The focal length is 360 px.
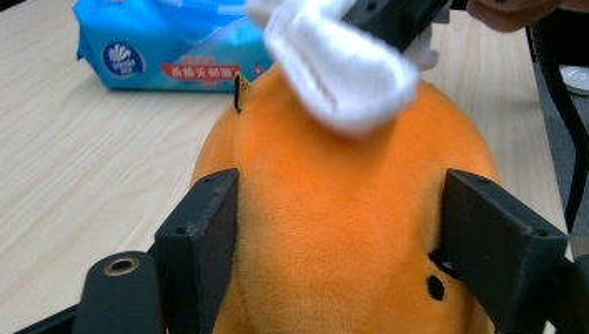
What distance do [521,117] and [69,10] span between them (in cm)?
50.1

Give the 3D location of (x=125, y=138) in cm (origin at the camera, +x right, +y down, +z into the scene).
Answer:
(-12.1, -2.0, 26.2)

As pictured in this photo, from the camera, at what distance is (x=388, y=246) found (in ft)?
0.315

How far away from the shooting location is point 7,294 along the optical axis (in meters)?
0.181

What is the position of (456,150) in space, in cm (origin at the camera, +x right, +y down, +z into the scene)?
(4.6, -0.5, 9.9)

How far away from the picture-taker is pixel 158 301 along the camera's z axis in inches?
2.21

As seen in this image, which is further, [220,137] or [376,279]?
[220,137]

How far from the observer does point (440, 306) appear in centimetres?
8.0

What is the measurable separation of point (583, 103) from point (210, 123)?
4.803 feet

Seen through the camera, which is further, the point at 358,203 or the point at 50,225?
the point at 50,225

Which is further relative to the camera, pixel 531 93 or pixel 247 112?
pixel 531 93

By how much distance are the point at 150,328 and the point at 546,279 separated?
0.069 meters

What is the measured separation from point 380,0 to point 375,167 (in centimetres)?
4.3

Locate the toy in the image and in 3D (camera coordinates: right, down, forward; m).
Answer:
(348, 246), at (0.013, 0.019, 0.085)

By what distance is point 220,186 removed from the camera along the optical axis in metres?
0.084

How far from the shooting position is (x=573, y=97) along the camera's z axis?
1258 millimetres

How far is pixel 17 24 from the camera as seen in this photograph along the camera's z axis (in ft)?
1.393

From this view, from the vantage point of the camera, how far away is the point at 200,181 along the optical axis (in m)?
0.086

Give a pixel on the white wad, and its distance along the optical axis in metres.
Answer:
(340, 60), 0.080 metres
